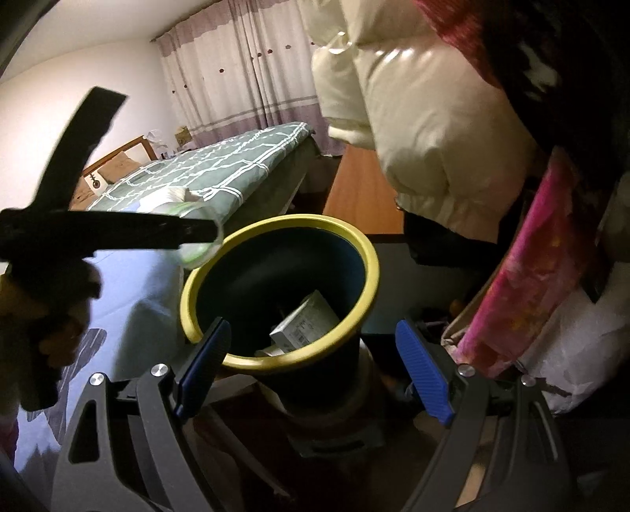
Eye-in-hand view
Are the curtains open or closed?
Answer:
The curtains are closed.
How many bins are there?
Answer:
There is one bin.
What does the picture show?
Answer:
A gripper's blue-padded jaws are in front of a dark bin with a yellow rim in a bedroom, with a bed and curtains behind, clothes hanging on the right, and another black gripper-like tool held on the left.
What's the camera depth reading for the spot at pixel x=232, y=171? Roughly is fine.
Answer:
The depth is 110 cm.
